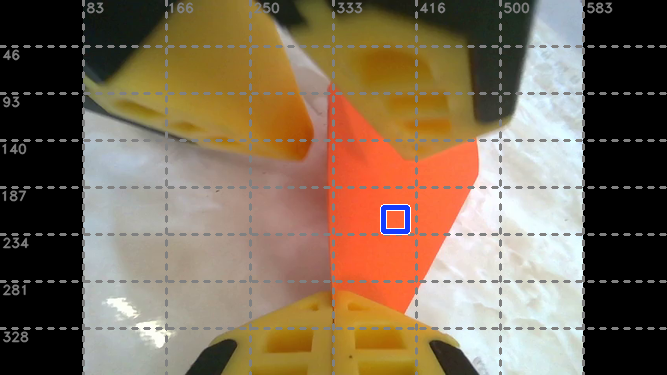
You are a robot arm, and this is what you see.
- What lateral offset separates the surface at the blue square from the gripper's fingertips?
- Right by 28 mm.
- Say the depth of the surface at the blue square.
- 139 mm.
